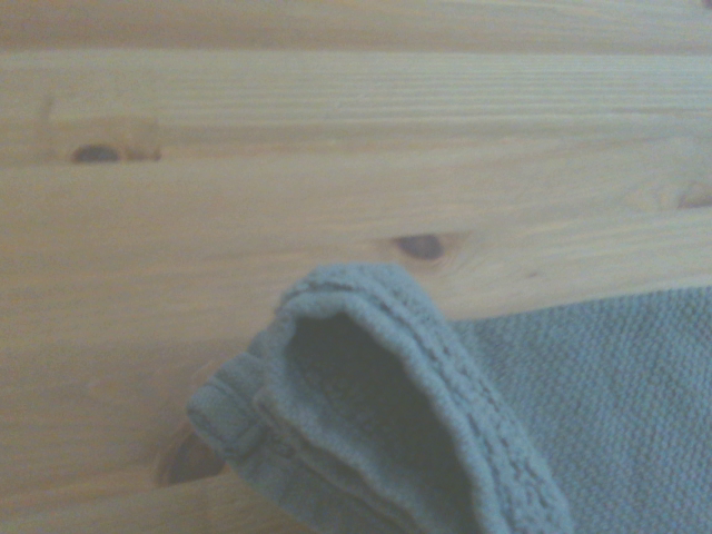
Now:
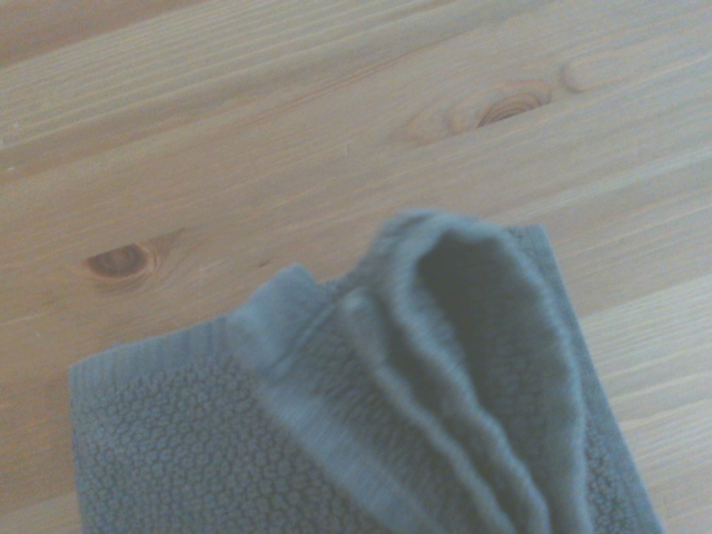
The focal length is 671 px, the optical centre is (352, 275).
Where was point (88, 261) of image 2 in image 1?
[395, 240]
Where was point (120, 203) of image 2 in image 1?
[421, 197]
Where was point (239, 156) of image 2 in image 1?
[512, 184]
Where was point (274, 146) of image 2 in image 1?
[538, 183]
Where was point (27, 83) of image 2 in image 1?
[340, 74]
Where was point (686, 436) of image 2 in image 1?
out of view
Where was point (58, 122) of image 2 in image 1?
[368, 116]
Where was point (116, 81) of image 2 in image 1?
[415, 96]
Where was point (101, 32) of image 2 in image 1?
[403, 52]
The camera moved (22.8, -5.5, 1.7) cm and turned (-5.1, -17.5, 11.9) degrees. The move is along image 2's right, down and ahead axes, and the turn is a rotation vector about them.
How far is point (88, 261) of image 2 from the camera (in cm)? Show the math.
Same point in image 1: (395, 240)
Lens distortion: small
With the camera's turn undone = (395, 240) rotated by (5.1, 17.5, -11.9) degrees = (596, 144)
Shift in x = 596 - 88 = 508 px
Pixels from centre = 596 - 352 = 244 px
Depth = (focal length * move right - pixels from centre * move ahead) / shift = (671 * 22.8 - 244 * 1.7) / 508 = (15298.8 - 414.8) / 508 = 14884 / 508 = 29.3 cm
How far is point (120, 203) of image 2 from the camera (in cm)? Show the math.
Same point in image 1: (421, 197)
Lens distortion: small
With the camera's turn undone = (421, 197) rotated by (5.1, 17.5, -11.9) degrees = (617, 90)
Shift in x = 617 - 120 = 497 px
Pixels from centre = 617 - 352 = 265 px
Depth = (focal length * move right - pixels from centre * move ahead) / shift = (671 * 22.8 - 265 * 1.7) / 497 = (15298.8 - 450.5) / 497 = 14848.3 / 497 = 29.9 cm
